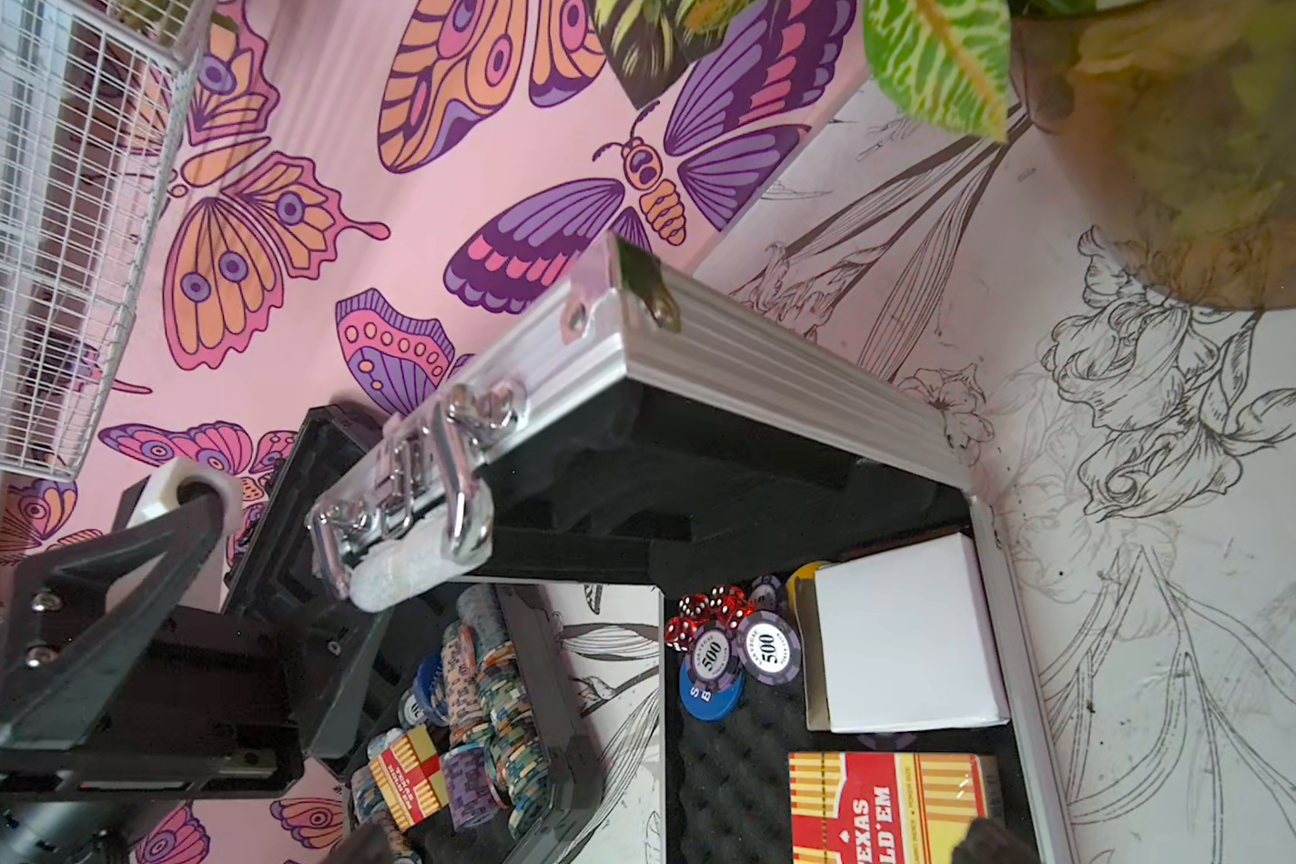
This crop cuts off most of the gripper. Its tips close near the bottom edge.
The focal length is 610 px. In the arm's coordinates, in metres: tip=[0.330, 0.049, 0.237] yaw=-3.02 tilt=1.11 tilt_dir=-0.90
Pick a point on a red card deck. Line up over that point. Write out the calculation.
Red card deck: at (880, 846)
Going straight down, the gripper lands at: (1103, 823)
Gap right in the picture ≈ -0.074 m
Gap up in the picture ≈ -0.009 m
Picture right, in the arm's axes = (cos(yaw), sin(yaw)) = (cos(-3.02), sin(-3.02)) = (-0.993, -0.121)
Picture up, in the arm's axes = (-sin(yaw), cos(yaw)) = (0.121, -0.993)
Move = gap right × picture right + gap up × picture up = -0.074 × (-0.993, -0.121) + (-0.009) × (0.121, -0.993) = (0.072, 0.018) m
Target = tip + move = (0.330, 0.049) + (0.072, 0.018) = (0.402, 0.067) m
Distance to move = √(0.072² + 0.018²) = 0.074 m
Lined up already (within 0.02 m)? 0.074 ≥ 0.02, so no
